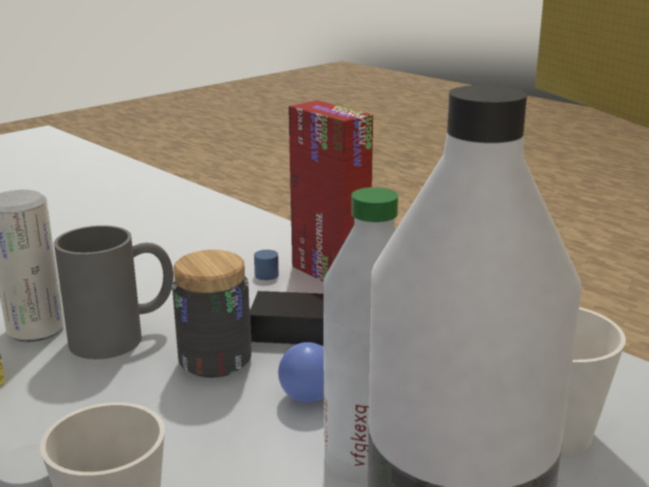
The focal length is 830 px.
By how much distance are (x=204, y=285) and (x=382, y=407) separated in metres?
0.344

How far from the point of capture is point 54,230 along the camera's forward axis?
1.030 m

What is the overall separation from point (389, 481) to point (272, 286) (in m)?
0.526

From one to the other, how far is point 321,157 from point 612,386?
0.349 metres

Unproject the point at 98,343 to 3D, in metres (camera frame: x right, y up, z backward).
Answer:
(-0.200, -0.089, -0.739)

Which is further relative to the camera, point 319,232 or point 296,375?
point 319,232

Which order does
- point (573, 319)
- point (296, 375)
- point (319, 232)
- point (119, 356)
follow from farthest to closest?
point (319, 232) > point (119, 356) > point (296, 375) > point (573, 319)

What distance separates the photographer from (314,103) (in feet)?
2.841

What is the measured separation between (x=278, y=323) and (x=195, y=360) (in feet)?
0.299

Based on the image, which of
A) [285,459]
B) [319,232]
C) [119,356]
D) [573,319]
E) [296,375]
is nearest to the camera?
[573,319]

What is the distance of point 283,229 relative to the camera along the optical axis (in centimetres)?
103.1

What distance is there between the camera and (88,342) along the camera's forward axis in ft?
2.426

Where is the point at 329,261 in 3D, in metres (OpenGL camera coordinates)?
(0.006, -0.019, -0.873)

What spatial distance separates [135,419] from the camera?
1.763ft

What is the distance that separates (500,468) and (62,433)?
11.75 inches

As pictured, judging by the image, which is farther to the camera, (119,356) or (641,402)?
(119,356)

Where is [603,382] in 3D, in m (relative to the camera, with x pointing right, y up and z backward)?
(0.196, -0.098, -0.585)

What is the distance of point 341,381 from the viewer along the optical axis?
0.561 m

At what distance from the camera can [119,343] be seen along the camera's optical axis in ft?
2.451

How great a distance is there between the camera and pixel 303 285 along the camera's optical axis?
0.884 meters

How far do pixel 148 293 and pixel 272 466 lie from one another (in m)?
0.320

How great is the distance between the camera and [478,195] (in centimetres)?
32.0

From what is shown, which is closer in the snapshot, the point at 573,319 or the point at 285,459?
the point at 573,319
